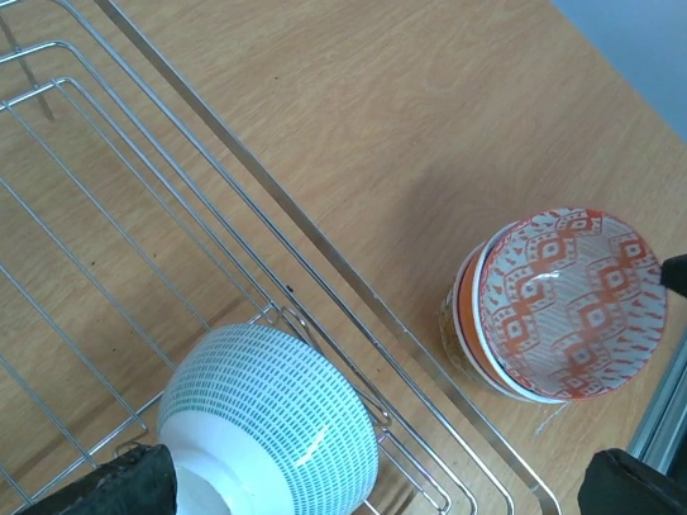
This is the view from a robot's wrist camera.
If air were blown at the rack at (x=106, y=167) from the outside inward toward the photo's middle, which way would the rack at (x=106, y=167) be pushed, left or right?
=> right
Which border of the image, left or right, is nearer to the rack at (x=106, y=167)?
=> left
